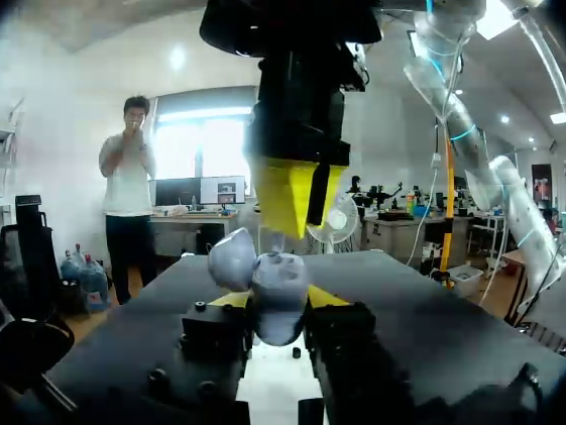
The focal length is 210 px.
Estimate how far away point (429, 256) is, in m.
1.411
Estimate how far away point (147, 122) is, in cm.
278.7
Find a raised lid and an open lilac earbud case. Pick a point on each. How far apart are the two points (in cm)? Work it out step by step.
Raised lid: pixel (233, 257), depth ≈ 8.8 cm
Open lilac earbud case: pixel (280, 290), depth ≈ 8.4 cm
Offset across the image ≈ 2.4 cm
Depth offset = 8.8 - 8.4 = 0.4 cm
Straight-line distance = √(offset across the image² + depth offset²) = √(2.4² + 0.4²) = 2.4 cm
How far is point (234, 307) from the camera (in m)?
0.087
